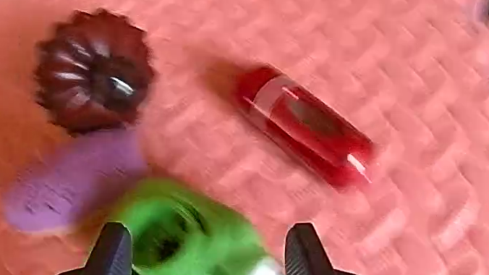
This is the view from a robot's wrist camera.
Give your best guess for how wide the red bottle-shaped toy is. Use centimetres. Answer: 2.5
